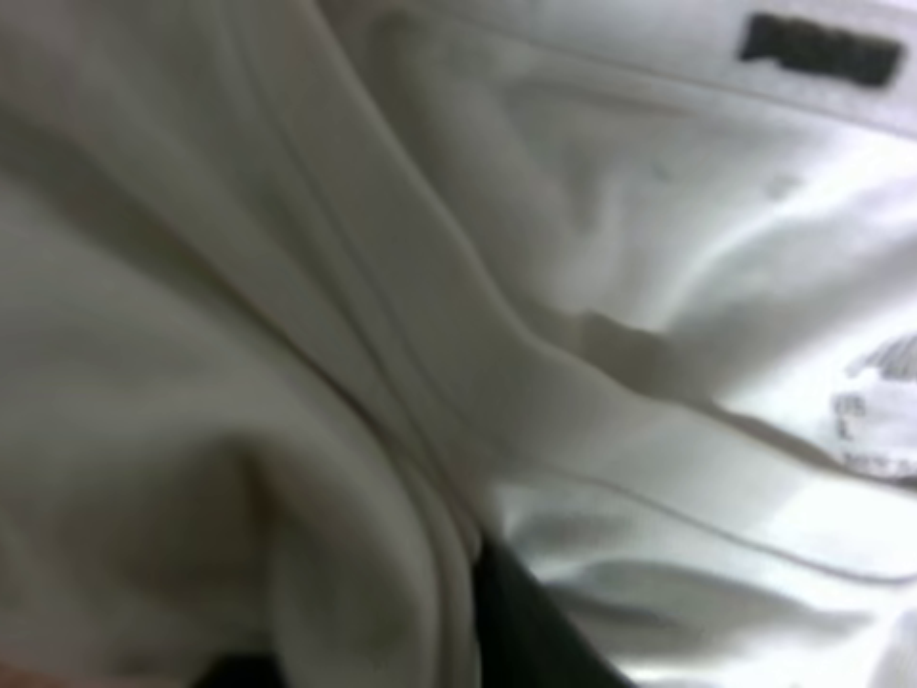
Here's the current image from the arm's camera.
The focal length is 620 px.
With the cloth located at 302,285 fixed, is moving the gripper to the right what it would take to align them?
No

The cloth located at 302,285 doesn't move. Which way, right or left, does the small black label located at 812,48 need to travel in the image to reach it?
Left

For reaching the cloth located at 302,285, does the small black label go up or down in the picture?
Down

